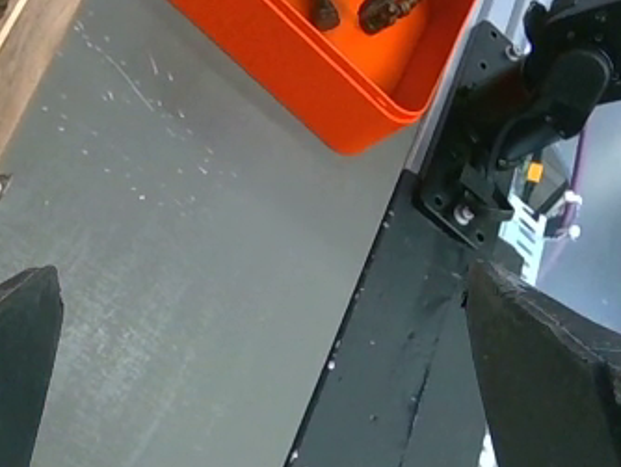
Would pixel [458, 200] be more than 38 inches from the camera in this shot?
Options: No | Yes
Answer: No
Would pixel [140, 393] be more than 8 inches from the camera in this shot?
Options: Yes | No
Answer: Yes
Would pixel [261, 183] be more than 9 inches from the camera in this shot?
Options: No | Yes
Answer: Yes
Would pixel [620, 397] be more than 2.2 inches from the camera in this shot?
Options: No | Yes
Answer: Yes
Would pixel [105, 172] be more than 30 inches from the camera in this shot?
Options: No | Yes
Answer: No
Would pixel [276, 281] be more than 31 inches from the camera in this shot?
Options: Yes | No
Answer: No
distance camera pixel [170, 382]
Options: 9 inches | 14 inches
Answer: 14 inches
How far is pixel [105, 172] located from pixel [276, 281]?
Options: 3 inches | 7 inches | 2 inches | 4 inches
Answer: 4 inches
